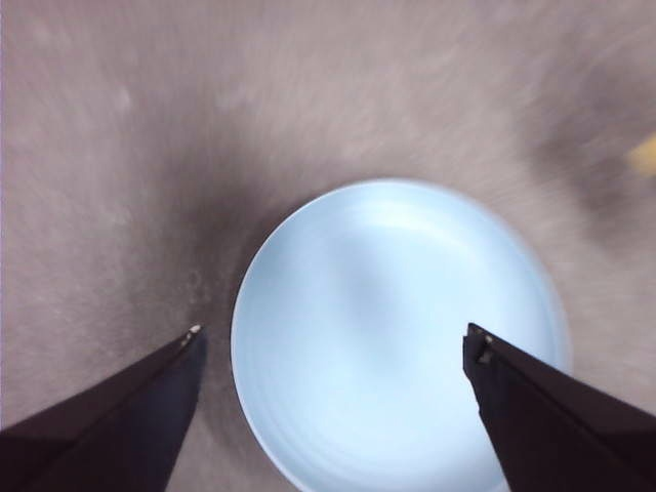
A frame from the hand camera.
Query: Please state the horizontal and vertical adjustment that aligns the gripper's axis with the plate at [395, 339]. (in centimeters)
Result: 4 right, then 8 down
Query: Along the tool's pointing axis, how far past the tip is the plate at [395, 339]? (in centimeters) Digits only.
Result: 13
